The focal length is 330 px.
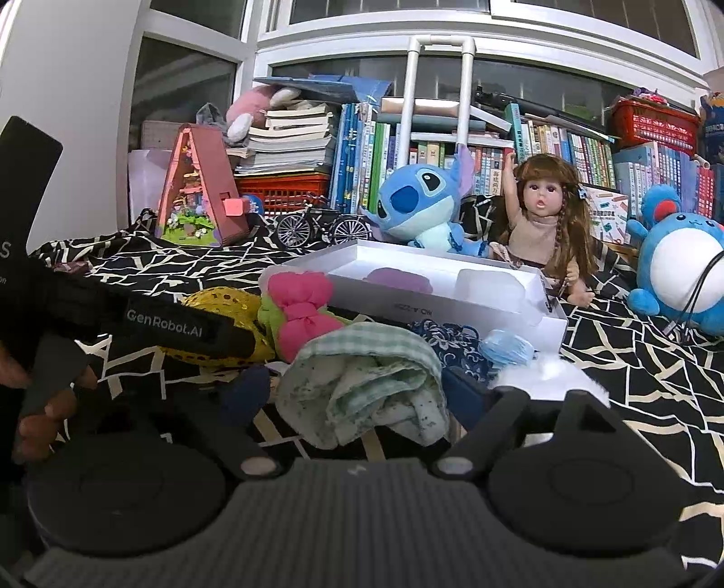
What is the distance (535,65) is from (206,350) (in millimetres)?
915

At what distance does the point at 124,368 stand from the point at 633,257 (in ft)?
2.470

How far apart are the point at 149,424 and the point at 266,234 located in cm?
63.9

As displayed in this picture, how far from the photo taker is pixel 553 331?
264 mm

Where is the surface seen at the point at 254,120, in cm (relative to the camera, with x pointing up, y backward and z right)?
(37.2, -65.7, -23.0)

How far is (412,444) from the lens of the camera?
16.2 centimetres

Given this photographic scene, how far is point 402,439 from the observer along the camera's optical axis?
0.544 ft

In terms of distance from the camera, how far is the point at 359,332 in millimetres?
144

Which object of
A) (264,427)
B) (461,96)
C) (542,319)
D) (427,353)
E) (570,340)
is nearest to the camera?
(427,353)

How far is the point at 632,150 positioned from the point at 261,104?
0.817 meters

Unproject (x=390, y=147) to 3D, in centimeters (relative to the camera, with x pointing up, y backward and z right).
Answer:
(27.4, -61.7, 6.3)

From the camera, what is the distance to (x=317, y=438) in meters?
0.148

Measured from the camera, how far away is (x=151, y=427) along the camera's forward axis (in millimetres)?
66

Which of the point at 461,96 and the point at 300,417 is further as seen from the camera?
the point at 461,96

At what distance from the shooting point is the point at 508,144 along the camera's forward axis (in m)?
0.538

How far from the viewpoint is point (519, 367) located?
184mm

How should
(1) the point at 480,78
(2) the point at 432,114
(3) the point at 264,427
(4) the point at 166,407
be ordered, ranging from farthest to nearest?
(1) the point at 480,78
(2) the point at 432,114
(3) the point at 264,427
(4) the point at 166,407

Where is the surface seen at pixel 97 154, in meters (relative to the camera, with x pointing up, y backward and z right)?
(0.262, -0.476, -0.512)

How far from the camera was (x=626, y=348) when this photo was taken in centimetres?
27.7

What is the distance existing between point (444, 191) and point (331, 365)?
0.421 meters

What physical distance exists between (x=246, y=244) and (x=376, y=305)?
0.396 m

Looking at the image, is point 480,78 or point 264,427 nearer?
point 264,427

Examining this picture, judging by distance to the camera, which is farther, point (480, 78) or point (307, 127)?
point (480, 78)
